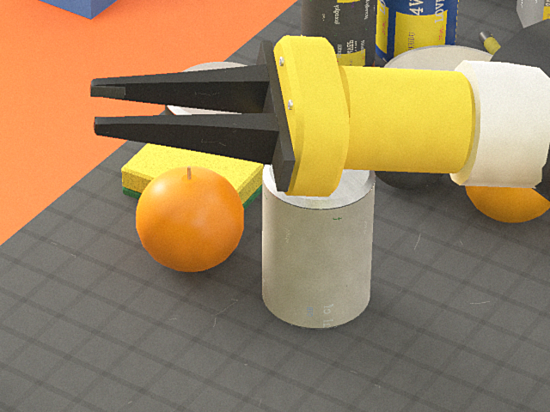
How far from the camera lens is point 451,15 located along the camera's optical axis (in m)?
1.657

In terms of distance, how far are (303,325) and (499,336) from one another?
13.2cm

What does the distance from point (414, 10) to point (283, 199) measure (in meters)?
0.324

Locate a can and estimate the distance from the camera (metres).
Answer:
[318, 251], 1.383 metres

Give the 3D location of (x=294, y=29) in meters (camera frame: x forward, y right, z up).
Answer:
(1.728, 0.016, 0.144)

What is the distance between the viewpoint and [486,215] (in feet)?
4.960

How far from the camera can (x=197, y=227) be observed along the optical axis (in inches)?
56.40

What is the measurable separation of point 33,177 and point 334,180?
6.286ft

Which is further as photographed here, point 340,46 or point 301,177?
point 340,46

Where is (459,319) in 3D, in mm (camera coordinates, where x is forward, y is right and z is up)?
(1439, 125, -77)

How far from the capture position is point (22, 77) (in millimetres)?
3170

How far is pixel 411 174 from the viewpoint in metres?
1.520

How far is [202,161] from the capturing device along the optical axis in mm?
1540

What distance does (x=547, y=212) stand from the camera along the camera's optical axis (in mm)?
1535

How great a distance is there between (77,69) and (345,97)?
2.122 m

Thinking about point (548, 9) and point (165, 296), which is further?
point (548, 9)

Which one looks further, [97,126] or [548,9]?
[548,9]

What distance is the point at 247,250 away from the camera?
1.497 m
